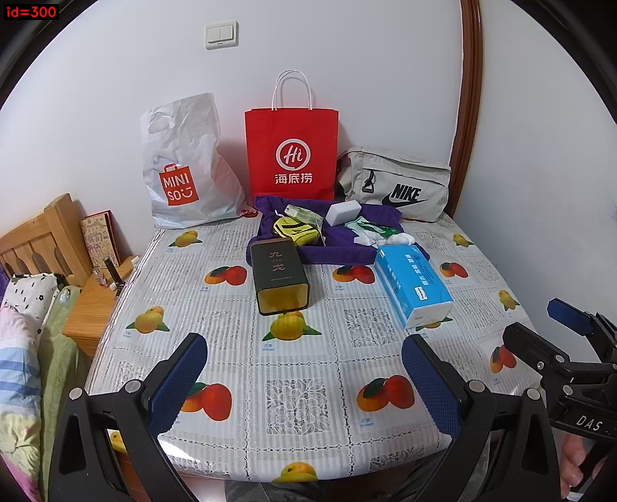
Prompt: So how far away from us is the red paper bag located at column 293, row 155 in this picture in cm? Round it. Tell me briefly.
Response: About 55 centimeters from the camera.

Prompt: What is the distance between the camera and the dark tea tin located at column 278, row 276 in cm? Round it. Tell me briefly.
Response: The dark tea tin located at column 278, row 276 sits about 35 centimeters away.

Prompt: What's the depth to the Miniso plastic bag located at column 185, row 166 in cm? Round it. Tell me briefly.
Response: I'd say 43 centimeters.

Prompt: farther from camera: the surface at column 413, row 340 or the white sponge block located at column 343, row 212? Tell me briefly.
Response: The white sponge block located at column 343, row 212, by depth.

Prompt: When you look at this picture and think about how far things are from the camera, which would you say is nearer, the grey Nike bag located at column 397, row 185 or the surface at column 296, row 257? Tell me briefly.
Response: The surface at column 296, row 257 sits closer.

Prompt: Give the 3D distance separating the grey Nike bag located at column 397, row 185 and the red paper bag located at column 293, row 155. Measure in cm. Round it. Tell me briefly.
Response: 29 centimeters

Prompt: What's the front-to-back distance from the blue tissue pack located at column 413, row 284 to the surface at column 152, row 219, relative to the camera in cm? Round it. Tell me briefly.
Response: The surface at column 152, row 219 sits 34 centimeters further back.

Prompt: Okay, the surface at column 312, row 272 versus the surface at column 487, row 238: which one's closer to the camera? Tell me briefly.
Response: The surface at column 312, row 272, by the look of it.

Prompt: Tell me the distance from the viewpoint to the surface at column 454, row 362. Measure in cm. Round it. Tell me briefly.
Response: I'd say 30 centimeters.

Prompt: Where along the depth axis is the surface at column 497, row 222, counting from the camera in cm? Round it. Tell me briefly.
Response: About 58 centimeters.

